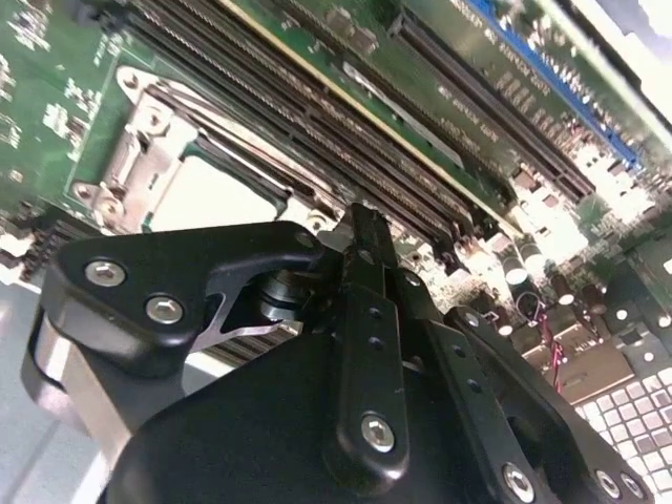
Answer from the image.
point (151, 437) depth (from camera) - 5.5 cm
range point (290, 66) to point (18, 468) - 18.0 cm
camera range to point (18, 468) - 15.7 cm
measured depth of point (379, 85) - 13.4 cm
farther from viewpoint point (530, 142) vs point (297, 209) - Point (297, 209)
depth of point (200, 317) - 7.4 cm
point (290, 66) depth from viewpoint - 13.3 cm
